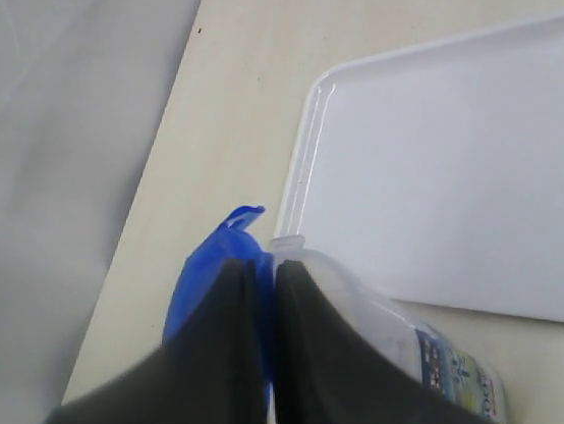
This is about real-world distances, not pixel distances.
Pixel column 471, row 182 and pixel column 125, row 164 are 41.8 centimeters apart.
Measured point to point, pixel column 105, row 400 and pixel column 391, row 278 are 29.3 centimeters apart.
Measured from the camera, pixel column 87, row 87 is 56.1 centimeters away.
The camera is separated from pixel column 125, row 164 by 60.1 centimeters.
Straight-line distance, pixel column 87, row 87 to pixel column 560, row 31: 46.6 centimeters.
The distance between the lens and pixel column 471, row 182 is 32.3 centimeters.
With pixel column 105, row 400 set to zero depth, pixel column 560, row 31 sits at 25.6 centimeters.
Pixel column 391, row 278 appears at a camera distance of 33.8 centimeters.
